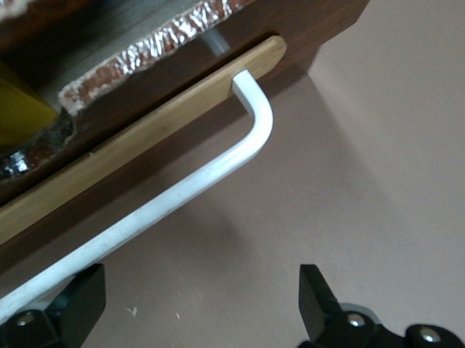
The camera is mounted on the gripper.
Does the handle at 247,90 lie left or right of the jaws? right
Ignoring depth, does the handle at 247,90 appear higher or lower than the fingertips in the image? higher
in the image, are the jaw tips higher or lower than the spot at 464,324 higher
